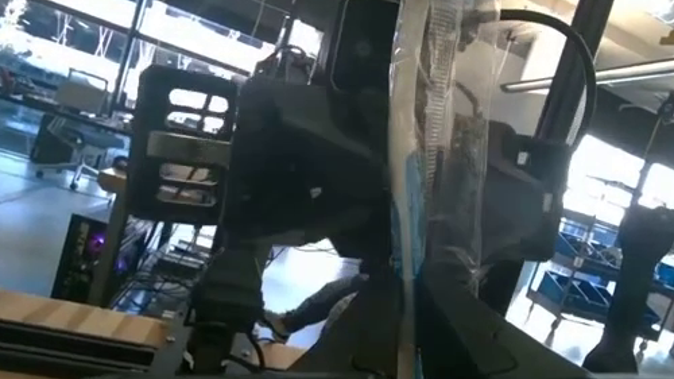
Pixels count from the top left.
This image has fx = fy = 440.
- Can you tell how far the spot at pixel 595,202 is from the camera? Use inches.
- Around 189.2 inches.
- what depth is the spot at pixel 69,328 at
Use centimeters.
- Around 62.1 centimeters.
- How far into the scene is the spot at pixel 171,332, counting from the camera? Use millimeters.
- Around 666 millimeters.
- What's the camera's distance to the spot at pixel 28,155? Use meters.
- Around 3.962 meters.
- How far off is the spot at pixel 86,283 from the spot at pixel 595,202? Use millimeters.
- Around 4950 millimeters.
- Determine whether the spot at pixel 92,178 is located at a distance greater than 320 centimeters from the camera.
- Yes.
